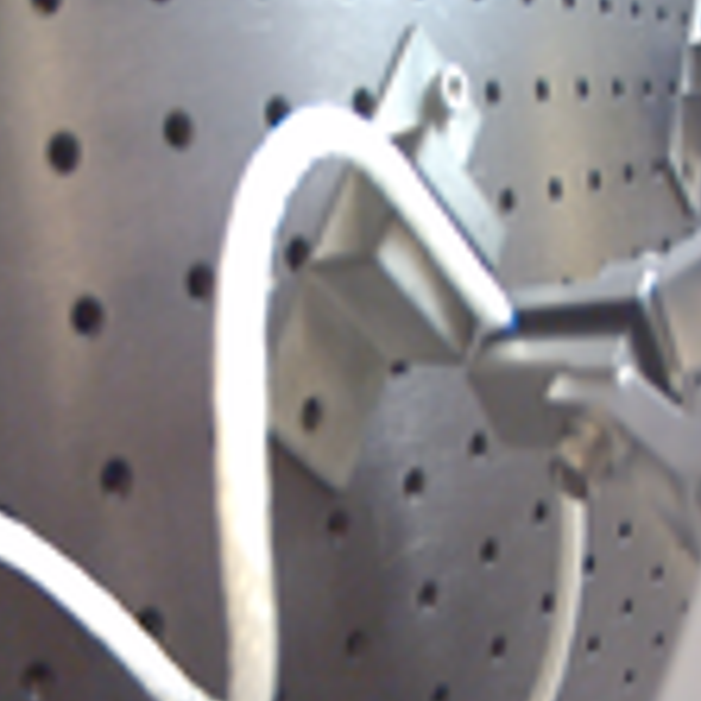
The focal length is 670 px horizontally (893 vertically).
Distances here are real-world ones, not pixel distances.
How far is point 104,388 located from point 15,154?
0.039m

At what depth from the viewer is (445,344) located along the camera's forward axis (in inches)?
5.58

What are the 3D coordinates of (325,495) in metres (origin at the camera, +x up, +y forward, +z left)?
(-0.026, 0.155, 0.006)

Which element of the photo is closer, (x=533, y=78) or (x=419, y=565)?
(x=419, y=565)

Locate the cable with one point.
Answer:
(243, 432)

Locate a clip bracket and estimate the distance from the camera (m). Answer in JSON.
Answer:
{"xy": [394, 255], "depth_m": 0.132}

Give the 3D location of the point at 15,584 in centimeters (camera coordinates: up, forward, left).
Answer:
(-3.3, 11.3, 6.4)

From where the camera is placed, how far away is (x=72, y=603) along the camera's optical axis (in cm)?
11.3

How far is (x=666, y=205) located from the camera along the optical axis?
0.250 metres

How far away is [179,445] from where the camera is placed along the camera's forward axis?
0.134 metres

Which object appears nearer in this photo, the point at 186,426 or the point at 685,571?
the point at 186,426

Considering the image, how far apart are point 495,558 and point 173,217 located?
117mm

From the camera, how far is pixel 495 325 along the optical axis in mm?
135

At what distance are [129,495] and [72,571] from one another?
0.057ft

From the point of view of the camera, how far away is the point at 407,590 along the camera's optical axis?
6.65 inches

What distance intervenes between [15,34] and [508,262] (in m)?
0.139

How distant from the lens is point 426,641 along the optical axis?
0.173 m

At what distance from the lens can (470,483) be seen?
18.2cm

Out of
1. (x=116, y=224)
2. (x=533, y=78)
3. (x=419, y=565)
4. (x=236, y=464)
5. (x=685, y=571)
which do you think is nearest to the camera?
(x=236, y=464)
